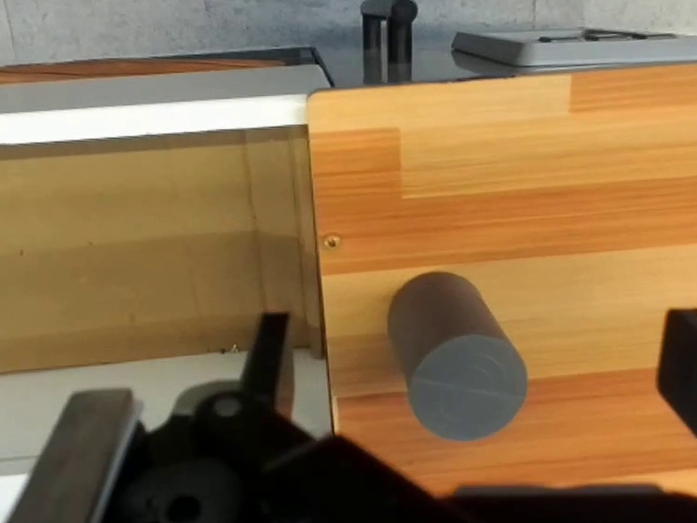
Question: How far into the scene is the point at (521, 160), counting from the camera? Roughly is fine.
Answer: 0.28 m.

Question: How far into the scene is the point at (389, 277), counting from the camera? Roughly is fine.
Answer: 0.29 m.

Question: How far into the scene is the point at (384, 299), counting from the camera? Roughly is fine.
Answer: 0.30 m.

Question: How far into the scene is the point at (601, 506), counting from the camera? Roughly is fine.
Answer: 0.09 m.

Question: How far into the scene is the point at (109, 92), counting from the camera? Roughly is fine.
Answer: 0.31 m.

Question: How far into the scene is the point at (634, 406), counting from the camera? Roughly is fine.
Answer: 0.32 m.

